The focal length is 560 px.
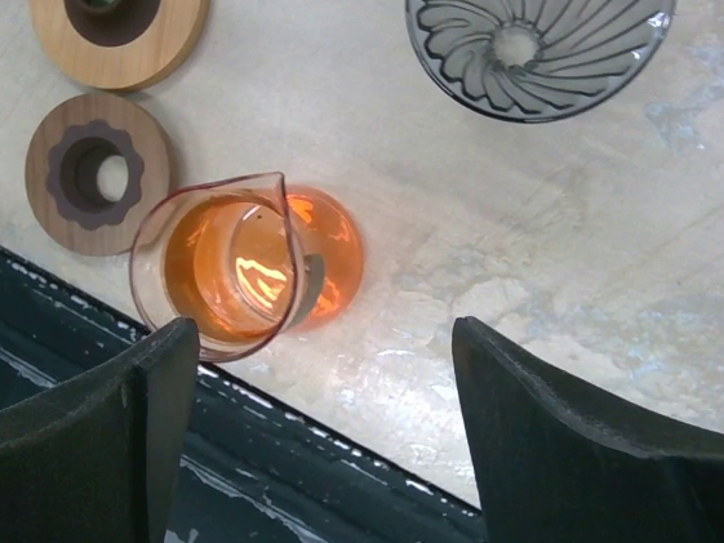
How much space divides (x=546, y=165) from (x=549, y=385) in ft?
0.82

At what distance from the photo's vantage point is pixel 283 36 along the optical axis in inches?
13.34

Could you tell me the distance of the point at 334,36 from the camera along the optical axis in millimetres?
335

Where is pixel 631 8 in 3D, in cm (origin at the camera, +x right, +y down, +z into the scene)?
(11.6, -11.4, 24.7)

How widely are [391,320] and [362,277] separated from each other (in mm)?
31

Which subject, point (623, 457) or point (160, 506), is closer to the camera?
point (623, 457)

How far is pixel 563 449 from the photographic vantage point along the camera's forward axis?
8.2 cm

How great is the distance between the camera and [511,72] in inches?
11.59

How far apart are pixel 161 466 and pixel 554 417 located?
0.08 metres

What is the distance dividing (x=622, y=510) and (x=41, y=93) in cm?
41.3

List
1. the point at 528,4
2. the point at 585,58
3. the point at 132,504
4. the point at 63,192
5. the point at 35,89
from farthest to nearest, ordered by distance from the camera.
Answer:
the point at 35,89
the point at 63,192
the point at 528,4
the point at 585,58
the point at 132,504

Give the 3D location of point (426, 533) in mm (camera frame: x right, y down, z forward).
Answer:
(39, 159, 343)

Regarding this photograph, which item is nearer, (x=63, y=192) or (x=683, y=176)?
(x=683, y=176)

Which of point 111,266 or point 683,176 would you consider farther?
point 111,266

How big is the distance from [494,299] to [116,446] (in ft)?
0.88

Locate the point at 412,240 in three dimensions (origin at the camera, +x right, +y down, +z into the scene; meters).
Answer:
(0.029, -0.018, 0.336)

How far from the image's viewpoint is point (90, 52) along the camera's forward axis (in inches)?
13.52

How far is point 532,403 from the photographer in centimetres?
9.4

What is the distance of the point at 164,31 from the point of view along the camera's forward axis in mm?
336

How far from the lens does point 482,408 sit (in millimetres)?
124

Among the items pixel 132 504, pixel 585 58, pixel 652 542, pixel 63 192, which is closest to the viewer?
pixel 652 542

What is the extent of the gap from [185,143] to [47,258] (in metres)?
0.13

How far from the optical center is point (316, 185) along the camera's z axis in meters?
0.34
